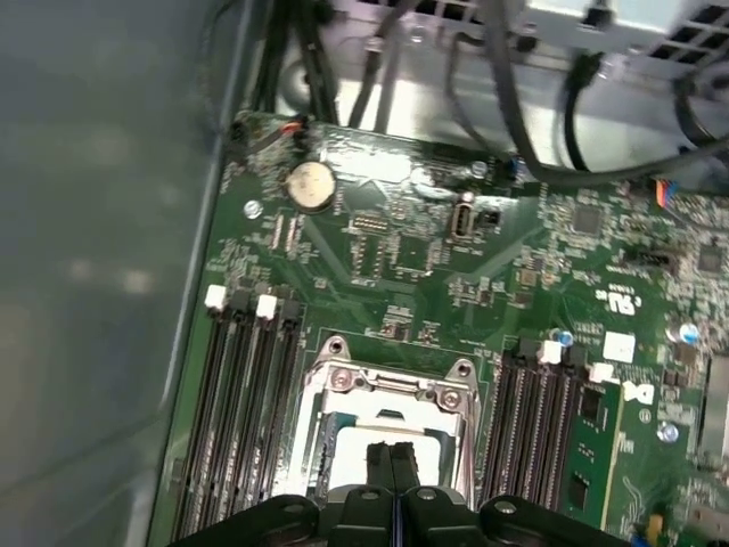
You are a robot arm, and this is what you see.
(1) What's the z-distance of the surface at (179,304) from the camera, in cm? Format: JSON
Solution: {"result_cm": 18.4}
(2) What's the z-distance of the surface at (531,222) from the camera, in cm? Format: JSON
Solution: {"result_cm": 20.0}
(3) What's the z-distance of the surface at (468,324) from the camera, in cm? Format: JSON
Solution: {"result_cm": 19.6}
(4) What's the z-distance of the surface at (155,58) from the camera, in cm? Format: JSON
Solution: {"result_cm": 13.3}
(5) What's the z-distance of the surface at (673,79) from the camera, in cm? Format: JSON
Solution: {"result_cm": 22.1}
